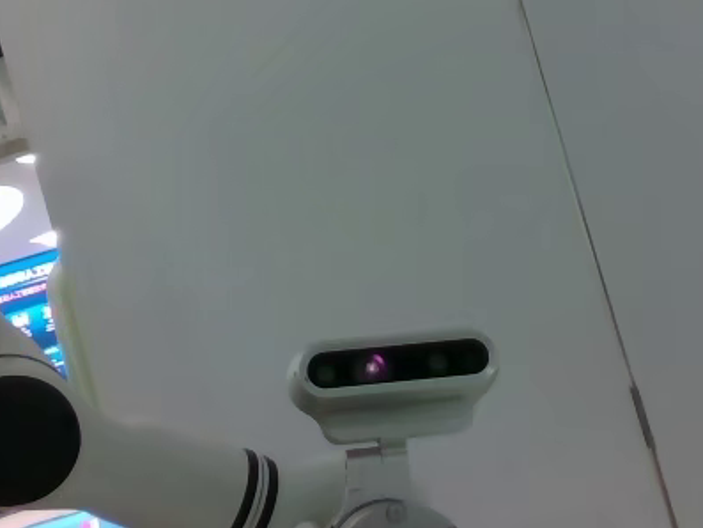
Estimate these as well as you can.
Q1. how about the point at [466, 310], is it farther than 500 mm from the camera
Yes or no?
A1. yes

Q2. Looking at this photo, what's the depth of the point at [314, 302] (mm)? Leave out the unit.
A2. 754

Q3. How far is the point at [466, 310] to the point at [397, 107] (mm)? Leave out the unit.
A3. 150

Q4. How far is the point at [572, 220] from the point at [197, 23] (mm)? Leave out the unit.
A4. 300

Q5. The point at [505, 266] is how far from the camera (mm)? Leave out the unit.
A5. 736

